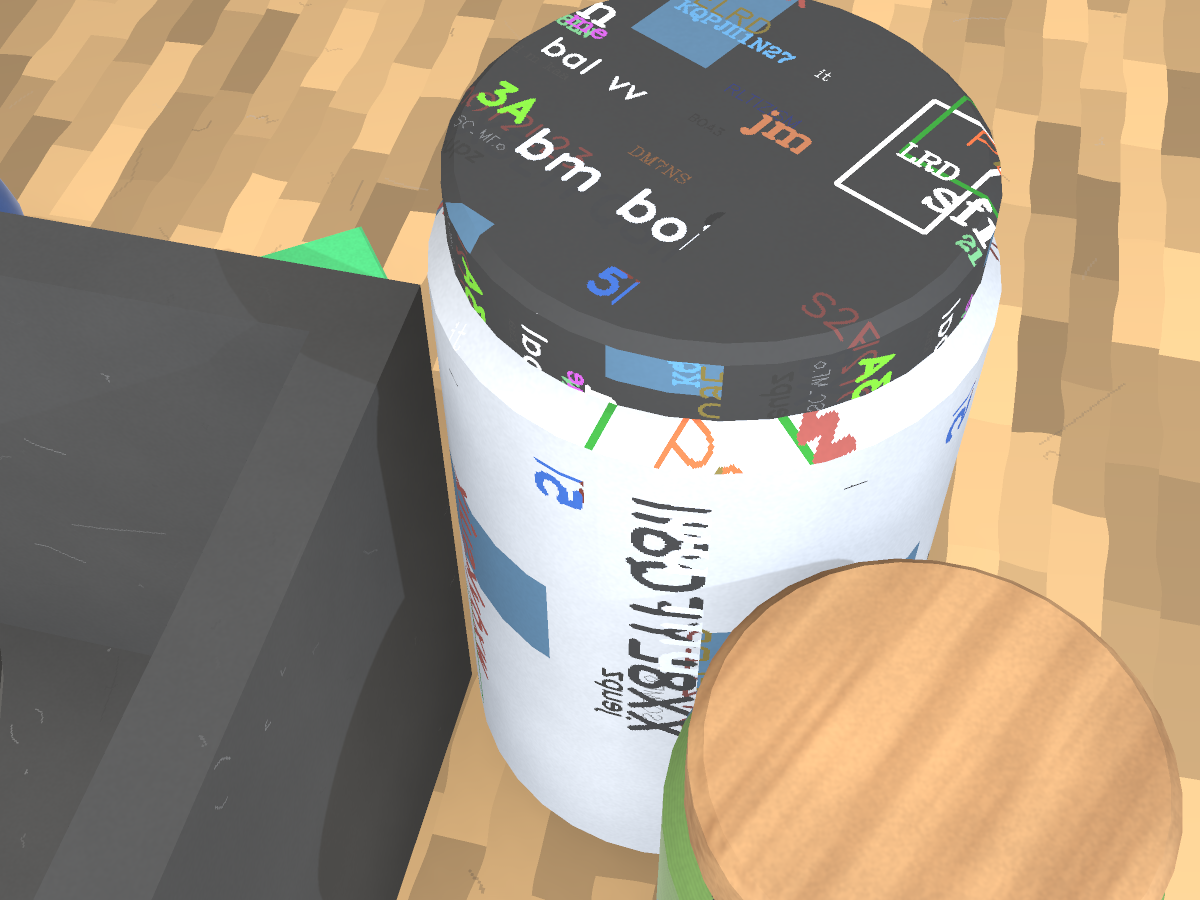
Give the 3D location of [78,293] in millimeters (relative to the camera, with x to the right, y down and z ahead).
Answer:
(-82, -25, 242)

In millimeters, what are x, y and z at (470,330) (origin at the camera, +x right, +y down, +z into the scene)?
(-18, -17, 220)

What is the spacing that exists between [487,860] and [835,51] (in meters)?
0.172

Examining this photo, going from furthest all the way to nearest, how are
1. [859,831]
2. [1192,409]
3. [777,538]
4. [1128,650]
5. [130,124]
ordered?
1. [130,124]
2. [1192,409]
3. [1128,650]
4. [777,538]
5. [859,831]

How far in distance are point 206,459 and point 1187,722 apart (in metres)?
0.210

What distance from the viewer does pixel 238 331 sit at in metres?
0.240

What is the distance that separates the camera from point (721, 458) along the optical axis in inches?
8.15

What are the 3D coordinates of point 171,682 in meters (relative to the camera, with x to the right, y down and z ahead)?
(-0.055, 0.030, 0.198)

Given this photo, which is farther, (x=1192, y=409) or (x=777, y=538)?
(x=1192, y=409)

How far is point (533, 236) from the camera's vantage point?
207 millimetres

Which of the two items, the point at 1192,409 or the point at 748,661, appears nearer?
the point at 748,661

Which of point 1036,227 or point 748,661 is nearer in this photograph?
point 748,661

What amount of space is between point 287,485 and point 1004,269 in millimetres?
253

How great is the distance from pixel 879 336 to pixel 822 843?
0.065 metres

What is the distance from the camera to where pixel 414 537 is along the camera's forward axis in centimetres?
26.7

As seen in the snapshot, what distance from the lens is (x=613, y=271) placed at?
203 millimetres

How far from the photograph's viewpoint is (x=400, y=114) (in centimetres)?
45.3

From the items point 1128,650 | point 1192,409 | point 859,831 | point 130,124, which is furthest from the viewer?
point 130,124

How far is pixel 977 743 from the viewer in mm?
203

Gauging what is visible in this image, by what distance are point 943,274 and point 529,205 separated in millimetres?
56

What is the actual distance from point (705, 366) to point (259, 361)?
0.083 meters

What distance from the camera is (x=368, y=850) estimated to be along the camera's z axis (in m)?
0.275

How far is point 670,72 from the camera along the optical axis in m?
0.229
